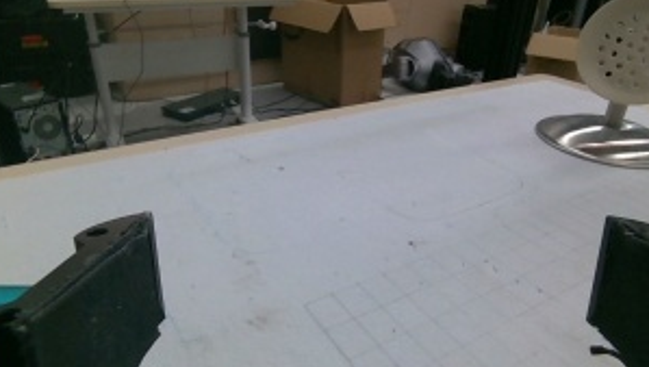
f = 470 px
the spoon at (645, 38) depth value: 17.4 in
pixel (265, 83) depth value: 112.1 in
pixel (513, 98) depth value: 25.5 in
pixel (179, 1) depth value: 58.7 in
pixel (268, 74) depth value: 111.2 in
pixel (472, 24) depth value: 121.7 in
